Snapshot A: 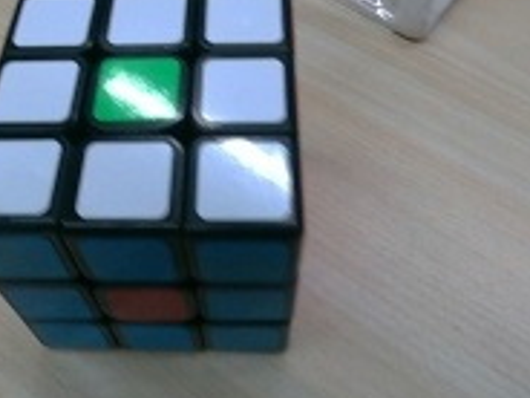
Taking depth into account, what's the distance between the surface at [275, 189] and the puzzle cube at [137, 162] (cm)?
about 2.3 cm
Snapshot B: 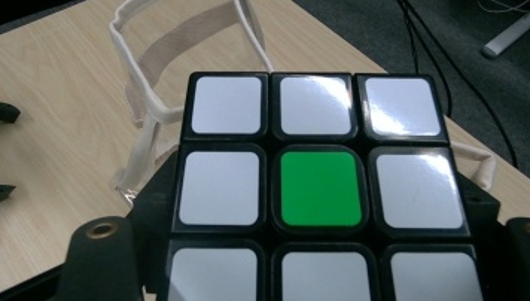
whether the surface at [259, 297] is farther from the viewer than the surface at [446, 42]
no
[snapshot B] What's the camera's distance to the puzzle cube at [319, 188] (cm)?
about 6.9 cm
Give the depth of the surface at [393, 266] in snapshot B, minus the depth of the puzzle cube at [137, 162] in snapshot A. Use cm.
-3.8 cm
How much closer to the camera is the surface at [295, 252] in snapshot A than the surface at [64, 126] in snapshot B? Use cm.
27.1 cm
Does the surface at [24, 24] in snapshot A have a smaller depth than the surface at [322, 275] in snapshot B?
no
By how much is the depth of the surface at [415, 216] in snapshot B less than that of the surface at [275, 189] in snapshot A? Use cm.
3.2 cm
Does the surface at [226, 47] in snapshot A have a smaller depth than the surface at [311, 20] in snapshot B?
yes
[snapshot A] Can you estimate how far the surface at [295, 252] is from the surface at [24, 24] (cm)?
about 6.9 cm
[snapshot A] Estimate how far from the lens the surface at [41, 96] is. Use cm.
about 10.8 cm
